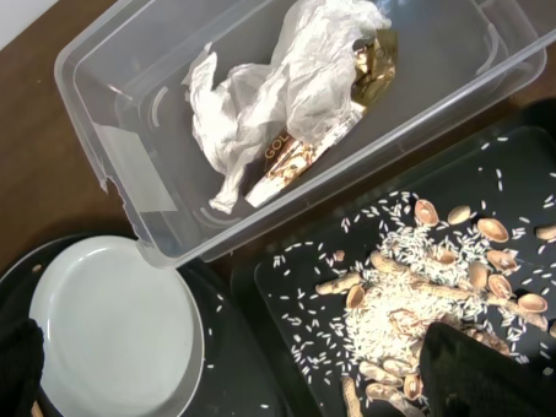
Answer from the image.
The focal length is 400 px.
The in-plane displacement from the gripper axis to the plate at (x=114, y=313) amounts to 113 millimetres to the left and 193 millimetres down.
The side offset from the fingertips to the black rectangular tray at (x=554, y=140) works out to 233 millimetres to the right.
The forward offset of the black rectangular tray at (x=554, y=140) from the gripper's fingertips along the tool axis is 205 millimetres.
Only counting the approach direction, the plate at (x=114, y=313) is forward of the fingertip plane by 230 millimetres.
